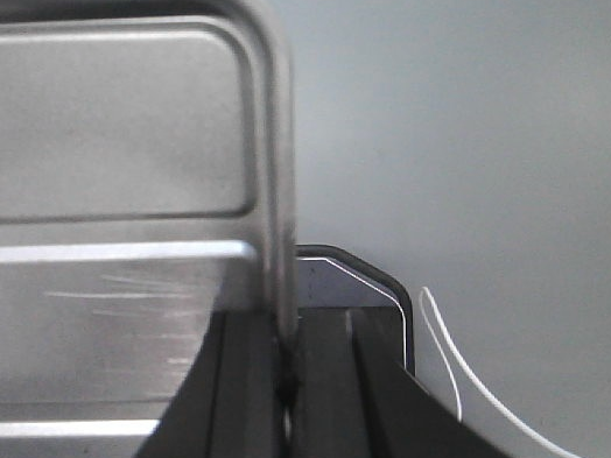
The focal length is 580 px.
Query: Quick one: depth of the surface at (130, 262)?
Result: roughly 12.8 centimeters
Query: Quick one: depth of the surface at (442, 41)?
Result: roughly 101.1 centimeters
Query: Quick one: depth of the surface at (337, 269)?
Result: roughly 81.8 centimeters
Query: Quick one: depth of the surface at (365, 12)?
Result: roughly 101.0 centimeters
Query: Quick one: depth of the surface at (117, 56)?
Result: roughly 11.8 centimeters
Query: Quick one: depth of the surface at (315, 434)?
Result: roughly 9.0 centimeters
